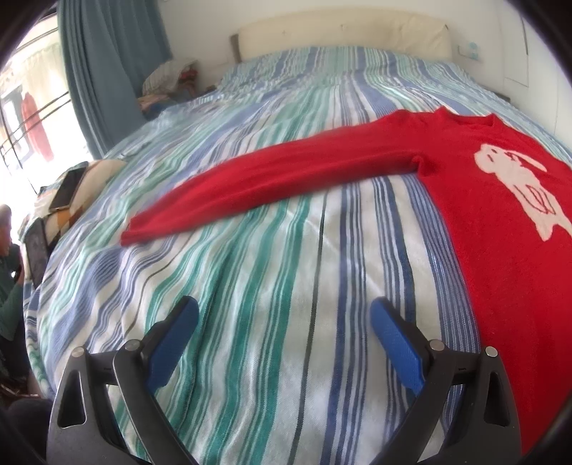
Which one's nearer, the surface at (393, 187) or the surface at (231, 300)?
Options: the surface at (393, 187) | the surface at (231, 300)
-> the surface at (231, 300)
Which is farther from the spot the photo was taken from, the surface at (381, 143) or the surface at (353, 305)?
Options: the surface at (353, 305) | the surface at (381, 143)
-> the surface at (381, 143)
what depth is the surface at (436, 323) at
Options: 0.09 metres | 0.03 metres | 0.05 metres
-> 0.09 metres
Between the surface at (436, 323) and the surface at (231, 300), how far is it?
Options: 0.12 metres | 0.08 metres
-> 0.12 metres
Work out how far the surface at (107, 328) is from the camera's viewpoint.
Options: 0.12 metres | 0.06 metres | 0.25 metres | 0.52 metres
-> 0.12 metres
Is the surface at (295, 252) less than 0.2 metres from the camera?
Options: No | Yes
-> Yes
